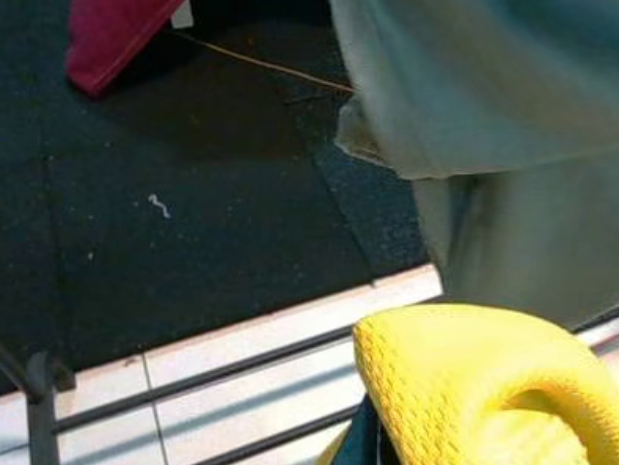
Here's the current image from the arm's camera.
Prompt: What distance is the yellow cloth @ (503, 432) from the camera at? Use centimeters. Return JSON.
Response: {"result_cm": 7}

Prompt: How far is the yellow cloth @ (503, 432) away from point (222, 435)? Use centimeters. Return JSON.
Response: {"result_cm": 84}

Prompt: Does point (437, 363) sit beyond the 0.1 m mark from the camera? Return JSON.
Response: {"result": false}

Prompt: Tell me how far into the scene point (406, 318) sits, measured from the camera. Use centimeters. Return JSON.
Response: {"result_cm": 9}

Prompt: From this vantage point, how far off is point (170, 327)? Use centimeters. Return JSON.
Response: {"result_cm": 96}

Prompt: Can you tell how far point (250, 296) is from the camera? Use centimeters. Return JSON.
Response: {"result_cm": 99}

